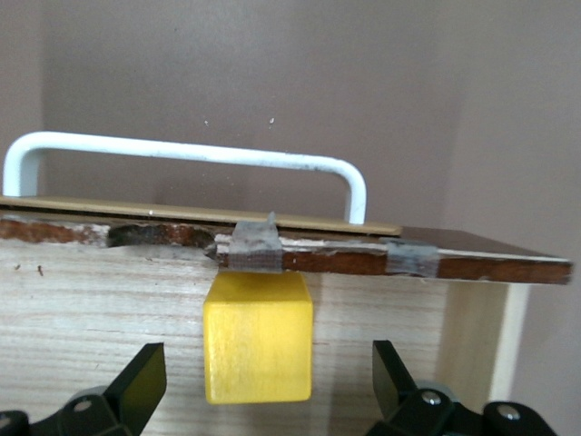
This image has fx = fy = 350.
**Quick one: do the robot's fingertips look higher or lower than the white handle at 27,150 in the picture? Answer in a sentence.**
The robot's fingertips are lower in the picture.

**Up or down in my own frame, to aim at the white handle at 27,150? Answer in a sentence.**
Per the wrist feed, pointing the jaws at the white handle at 27,150 needs a move up.

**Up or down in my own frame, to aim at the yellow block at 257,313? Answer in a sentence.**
Per the wrist feed, pointing the jaws at the yellow block at 257,313 needs a move up.

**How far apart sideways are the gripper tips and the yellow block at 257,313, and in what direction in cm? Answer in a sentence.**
I need to move sideways to line up with the yellow block at 257,313, and the move is 0.4 centimeters left.

